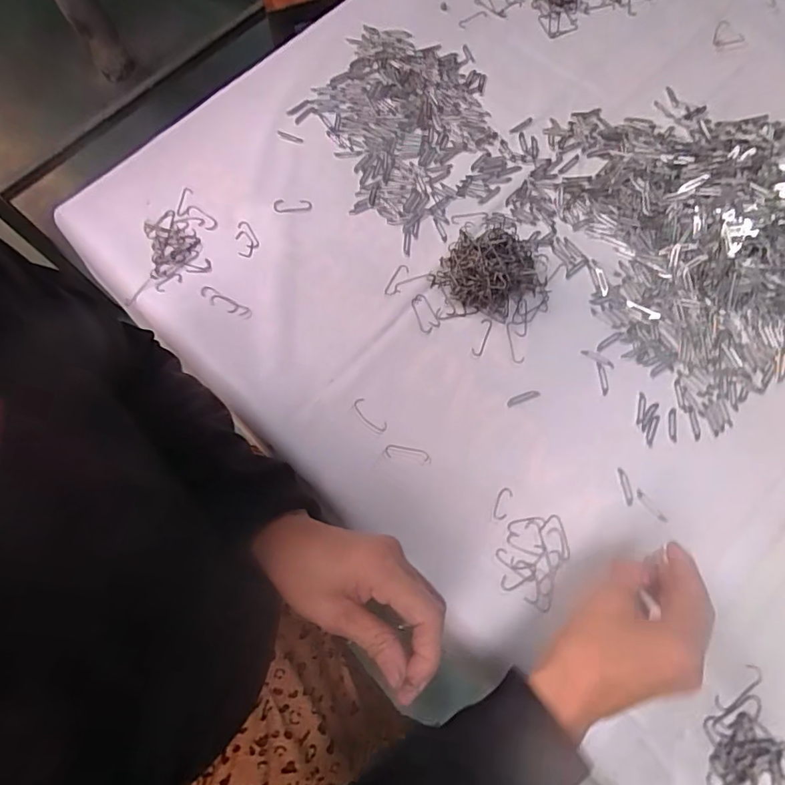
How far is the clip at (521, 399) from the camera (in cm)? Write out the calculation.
Edges: (507, 404), (539, 392)
Actual size ≈ 3.4 cm
Size in pixels = √((539 − 507)² + (404 − 392)²) = 34 px
Focal length ≈ 510 px
Distance = focal length × actual size ÷ size in pixels = 510 × 3.4 ÷ 34 = 51.0 cm
